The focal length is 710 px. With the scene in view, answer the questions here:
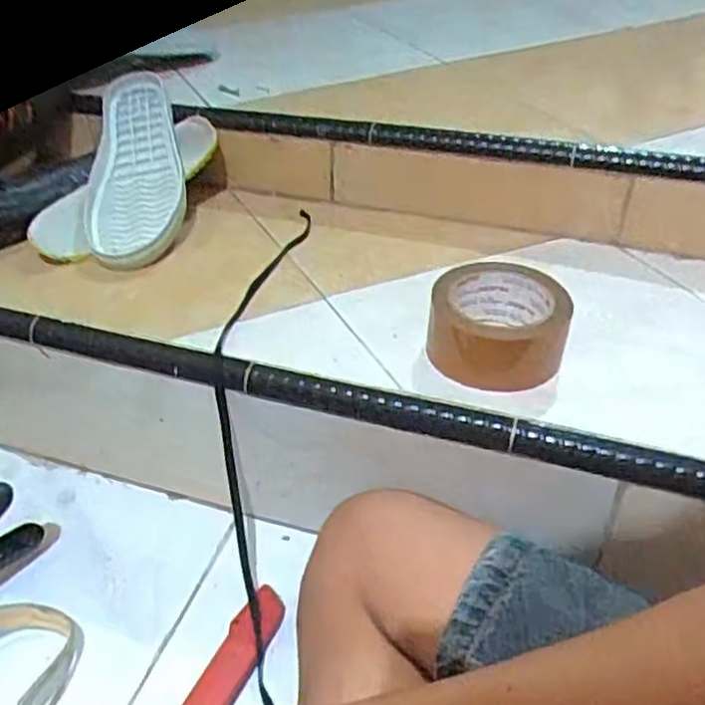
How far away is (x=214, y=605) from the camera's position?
0.550 meters

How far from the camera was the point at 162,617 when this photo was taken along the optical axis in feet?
1.824

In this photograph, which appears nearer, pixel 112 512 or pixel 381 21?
pixel 112 512

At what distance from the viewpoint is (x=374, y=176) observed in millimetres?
710

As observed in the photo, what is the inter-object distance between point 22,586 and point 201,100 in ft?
1.661

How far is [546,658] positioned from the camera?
0.348 metres

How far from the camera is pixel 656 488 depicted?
1.544 feet

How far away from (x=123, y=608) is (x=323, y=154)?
18.10 inches

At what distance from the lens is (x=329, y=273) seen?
25.33 inches

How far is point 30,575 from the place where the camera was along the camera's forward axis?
576 millimetres

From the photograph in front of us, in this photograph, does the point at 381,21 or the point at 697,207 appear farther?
the point at 381,21

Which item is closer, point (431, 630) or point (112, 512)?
point (431, 630)

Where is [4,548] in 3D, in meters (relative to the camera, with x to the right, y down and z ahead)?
(-0.283, 0.159, 0.574)

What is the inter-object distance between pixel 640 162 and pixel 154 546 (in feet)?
1.834

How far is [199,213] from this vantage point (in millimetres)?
719

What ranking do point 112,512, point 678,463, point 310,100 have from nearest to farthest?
point 678,463, point 112,512, point 310,100

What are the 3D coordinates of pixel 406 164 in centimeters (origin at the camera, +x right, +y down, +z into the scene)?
(5.3, -18.2, 68.7)

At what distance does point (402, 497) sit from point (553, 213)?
35.0 centimetres

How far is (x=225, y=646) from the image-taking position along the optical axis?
1.670 feet

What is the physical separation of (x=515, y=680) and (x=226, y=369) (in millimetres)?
302

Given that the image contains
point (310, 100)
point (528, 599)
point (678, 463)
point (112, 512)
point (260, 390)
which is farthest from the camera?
point (310, 100)

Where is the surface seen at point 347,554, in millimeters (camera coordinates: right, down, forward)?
(-4, 133, 466)

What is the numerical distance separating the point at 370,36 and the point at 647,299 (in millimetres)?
469
